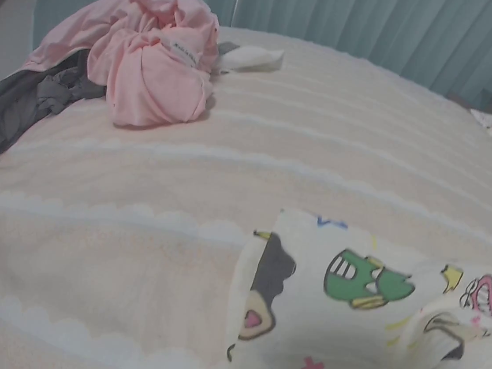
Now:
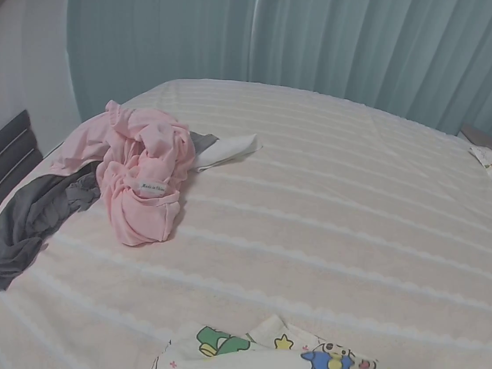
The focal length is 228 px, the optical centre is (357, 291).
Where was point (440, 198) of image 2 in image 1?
[468, 143]
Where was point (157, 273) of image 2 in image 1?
[189, 152]
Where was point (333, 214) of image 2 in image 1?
[396, 131]
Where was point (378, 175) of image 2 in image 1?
[413, 111]
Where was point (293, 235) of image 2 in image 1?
[369, 138]
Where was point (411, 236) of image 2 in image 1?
[467, 167]
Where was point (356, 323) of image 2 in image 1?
[469, 232]
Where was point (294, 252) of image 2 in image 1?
[380, 154]
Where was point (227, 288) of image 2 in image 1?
[316, 174]
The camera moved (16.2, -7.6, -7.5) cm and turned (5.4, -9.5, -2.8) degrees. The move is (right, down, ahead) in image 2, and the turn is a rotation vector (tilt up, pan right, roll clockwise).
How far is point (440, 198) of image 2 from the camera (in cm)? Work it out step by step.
Same point in image 1: (468, 143)
Lens distortion: too large to triangulate
Depth by eye ≈ 51.8 cm
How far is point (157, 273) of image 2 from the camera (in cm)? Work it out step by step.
Same point in image 1: (189, 152)
Lens distortion: too large to triangulate
Depth by eye ≈ 24.1 cm
